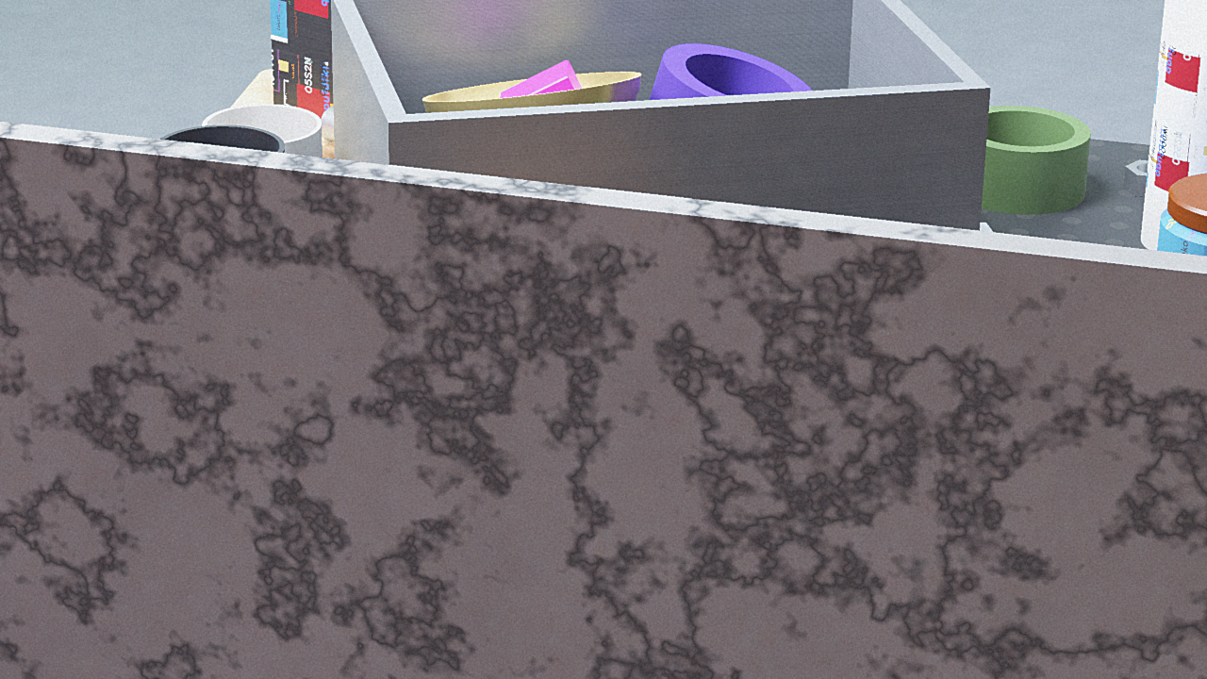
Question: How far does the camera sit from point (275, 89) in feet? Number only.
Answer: 7.3

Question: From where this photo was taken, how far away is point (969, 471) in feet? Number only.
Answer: 4.2

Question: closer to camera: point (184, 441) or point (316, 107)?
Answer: point (184, 441)

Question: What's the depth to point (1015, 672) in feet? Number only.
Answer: 4.4

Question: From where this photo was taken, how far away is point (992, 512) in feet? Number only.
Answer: 4.3

